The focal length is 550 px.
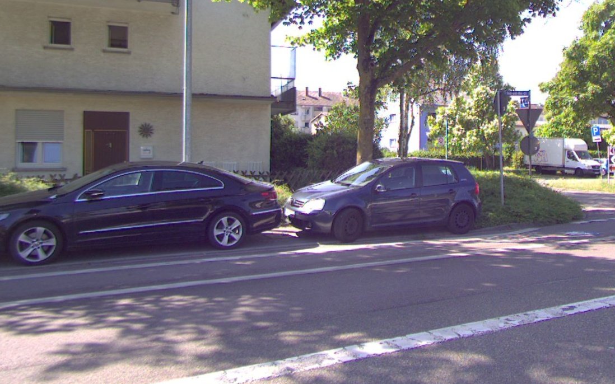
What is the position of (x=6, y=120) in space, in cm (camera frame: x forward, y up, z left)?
(1754, 209, 879)

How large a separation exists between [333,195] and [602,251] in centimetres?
462

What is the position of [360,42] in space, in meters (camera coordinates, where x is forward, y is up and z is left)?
(13.60, 3.62, -1.35)

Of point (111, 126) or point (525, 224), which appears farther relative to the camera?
point (111, 126)

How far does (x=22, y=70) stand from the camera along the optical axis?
57.4 feet

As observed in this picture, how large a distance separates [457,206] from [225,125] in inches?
401

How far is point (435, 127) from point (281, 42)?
93.6ft

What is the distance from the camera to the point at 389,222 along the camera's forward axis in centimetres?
1053

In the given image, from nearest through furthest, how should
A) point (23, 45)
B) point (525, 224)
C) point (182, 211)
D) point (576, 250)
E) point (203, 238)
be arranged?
point (576, 250)
point (182, 211)
point (203, 238)
point (525, 224)
point (23, 45)

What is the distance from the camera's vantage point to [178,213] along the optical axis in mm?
9162

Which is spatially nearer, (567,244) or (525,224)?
(567,244)

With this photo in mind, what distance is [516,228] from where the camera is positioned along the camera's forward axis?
36.5 ft

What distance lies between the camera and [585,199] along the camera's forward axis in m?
17.6

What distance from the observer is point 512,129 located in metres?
43.1

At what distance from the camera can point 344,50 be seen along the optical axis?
17.1 meters

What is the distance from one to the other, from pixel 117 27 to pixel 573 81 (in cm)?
2147

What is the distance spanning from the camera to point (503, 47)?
2206cm

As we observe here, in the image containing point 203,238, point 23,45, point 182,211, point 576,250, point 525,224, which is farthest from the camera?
point 23,45

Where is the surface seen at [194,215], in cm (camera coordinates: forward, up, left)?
(927, -34, 178)

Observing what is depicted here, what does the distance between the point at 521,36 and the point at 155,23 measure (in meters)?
11.6

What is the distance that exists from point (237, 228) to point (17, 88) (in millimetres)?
10794

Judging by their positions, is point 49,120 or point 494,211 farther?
point 49,120

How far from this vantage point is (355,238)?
10244 millimetres
